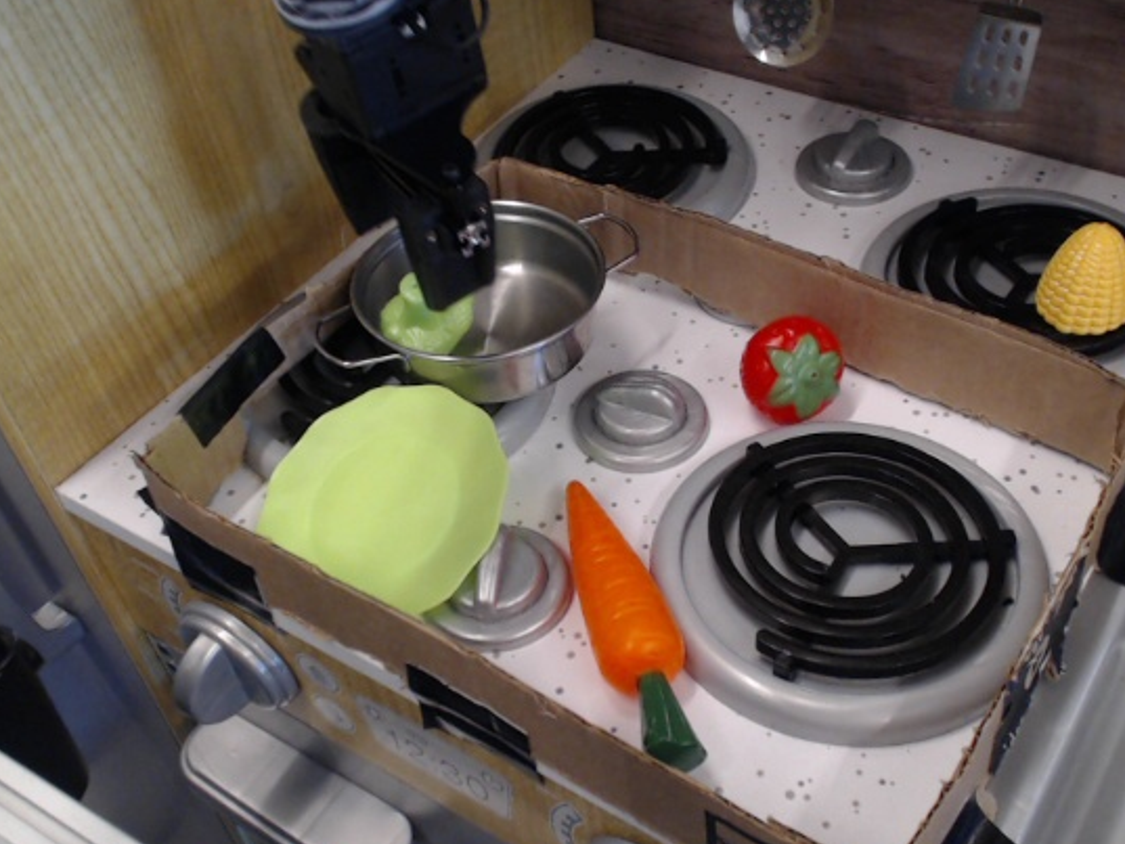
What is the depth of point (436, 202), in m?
0.403
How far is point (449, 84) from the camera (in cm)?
41.1
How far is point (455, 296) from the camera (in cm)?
44.6
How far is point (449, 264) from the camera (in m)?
0.435
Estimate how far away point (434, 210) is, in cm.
40.4
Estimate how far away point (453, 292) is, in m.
0.444
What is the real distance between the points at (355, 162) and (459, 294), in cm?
6.6
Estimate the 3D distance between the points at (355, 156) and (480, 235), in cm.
7.7
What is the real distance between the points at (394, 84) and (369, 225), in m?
0.089
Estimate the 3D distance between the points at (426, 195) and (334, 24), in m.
0.061
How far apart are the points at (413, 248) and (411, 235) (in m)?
0.007
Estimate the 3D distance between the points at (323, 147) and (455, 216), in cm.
7.2
